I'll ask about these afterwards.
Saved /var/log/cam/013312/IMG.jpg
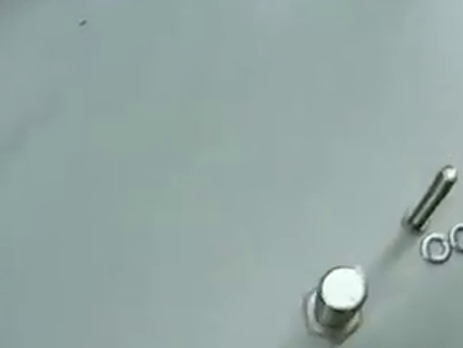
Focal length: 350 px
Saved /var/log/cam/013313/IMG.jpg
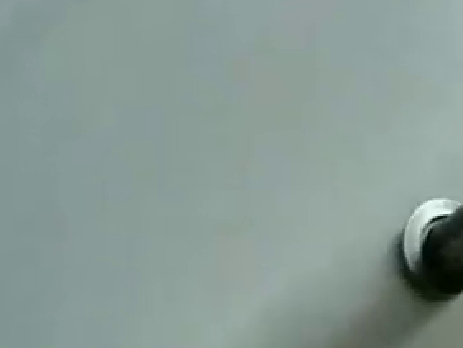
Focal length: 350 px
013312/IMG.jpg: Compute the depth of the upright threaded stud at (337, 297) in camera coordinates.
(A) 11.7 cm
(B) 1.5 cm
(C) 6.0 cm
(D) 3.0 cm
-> A
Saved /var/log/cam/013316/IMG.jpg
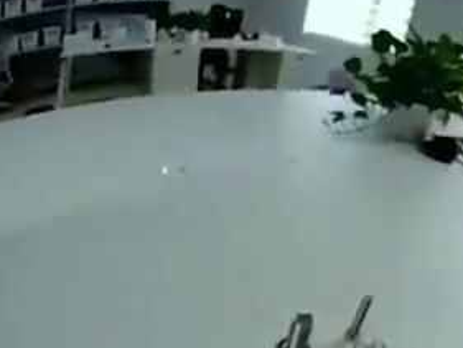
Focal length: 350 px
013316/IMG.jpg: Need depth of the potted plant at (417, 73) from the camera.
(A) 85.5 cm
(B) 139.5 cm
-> A
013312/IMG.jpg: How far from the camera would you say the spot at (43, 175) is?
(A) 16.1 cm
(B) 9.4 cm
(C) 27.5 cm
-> C
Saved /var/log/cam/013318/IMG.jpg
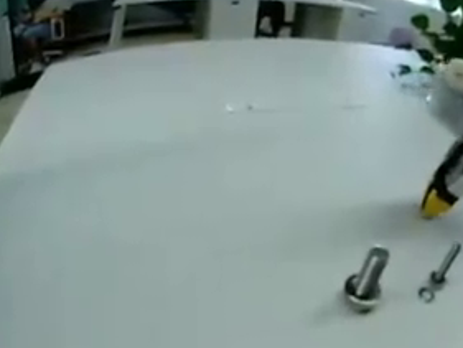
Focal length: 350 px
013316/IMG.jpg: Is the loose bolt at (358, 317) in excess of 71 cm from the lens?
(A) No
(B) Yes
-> A
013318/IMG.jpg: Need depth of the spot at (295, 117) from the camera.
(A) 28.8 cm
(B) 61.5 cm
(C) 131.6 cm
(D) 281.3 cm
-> B
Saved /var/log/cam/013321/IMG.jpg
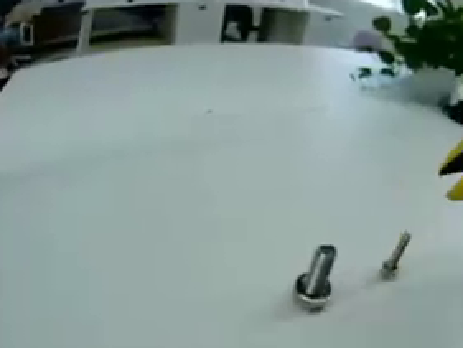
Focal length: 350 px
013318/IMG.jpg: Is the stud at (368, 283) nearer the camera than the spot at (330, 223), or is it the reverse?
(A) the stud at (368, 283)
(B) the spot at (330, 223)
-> A
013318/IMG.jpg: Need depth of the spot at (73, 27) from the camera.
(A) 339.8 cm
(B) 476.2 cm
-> B
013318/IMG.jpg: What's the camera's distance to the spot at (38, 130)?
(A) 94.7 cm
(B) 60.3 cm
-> B
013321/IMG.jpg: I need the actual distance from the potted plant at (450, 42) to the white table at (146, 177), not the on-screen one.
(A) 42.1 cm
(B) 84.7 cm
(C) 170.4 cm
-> B
